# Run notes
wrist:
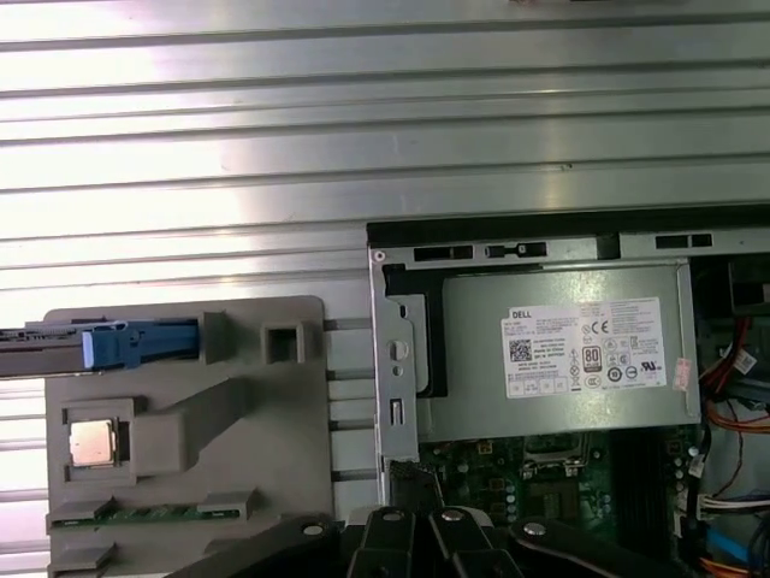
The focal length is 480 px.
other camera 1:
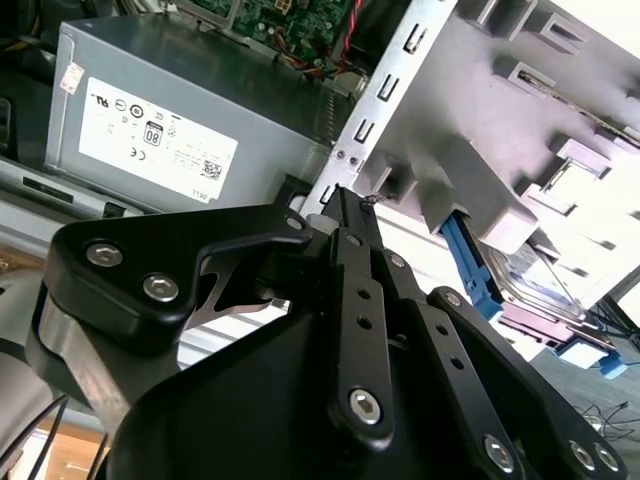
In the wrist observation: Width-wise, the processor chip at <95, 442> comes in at thirty-three millimetres.
